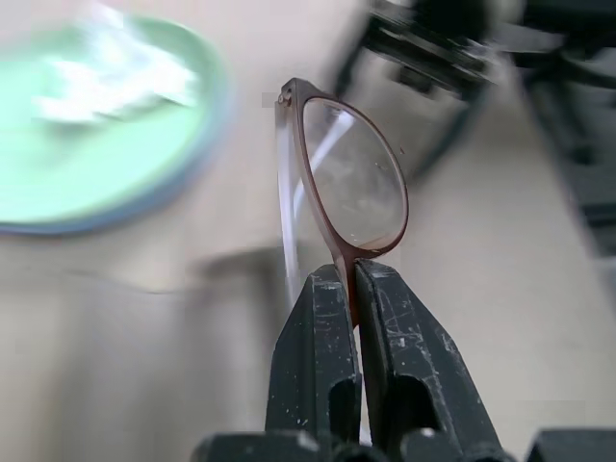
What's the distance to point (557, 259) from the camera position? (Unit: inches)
8.5 in.

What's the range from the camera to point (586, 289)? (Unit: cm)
20.6 cm.

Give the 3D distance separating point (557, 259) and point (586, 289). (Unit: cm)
2.1 cm.

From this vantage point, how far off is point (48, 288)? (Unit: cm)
20.3 cm.

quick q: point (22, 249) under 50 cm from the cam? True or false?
True.

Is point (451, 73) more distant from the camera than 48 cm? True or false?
False.

